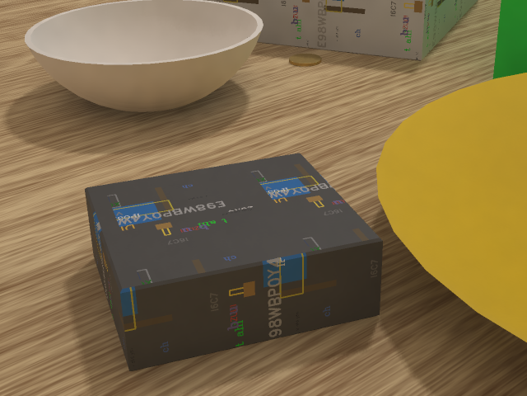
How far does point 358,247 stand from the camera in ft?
0.82

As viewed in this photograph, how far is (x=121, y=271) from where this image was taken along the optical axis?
0.24 metres

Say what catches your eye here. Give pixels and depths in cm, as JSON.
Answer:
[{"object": "coin", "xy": [305, 59], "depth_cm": 49.0}]

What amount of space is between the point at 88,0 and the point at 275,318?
0.45 metres

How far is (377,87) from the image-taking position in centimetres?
45.2

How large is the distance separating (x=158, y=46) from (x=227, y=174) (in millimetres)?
212

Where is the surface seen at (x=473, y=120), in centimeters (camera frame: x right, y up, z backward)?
(8.9, 3.3, -35.7)

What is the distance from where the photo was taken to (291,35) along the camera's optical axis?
517 mm

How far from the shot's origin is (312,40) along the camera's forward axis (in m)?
0.51

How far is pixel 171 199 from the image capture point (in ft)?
0.91

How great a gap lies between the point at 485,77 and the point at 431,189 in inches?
7.13

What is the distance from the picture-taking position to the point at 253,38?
1.357 ft

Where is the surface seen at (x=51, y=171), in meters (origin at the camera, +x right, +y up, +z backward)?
(-0.092, 0.012, -0.366)

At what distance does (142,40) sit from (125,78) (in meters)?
0.10

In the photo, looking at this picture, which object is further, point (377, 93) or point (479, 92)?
point (377, 93)

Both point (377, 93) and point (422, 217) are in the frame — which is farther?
point (377, 93)

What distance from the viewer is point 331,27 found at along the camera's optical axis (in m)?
0.50

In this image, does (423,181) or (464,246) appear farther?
(423,181)
